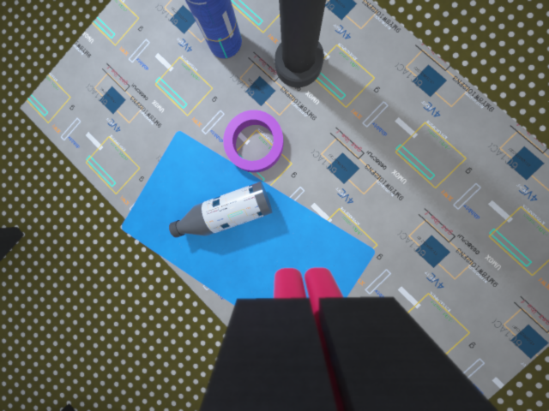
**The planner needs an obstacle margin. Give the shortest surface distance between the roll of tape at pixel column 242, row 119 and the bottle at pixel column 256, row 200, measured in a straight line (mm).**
around 24 mm

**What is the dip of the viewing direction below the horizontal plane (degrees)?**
around 85 degrees

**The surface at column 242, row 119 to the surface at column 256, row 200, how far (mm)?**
around 158 mm

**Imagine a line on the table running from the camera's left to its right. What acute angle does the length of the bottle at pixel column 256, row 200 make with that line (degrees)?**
around 19 degrees

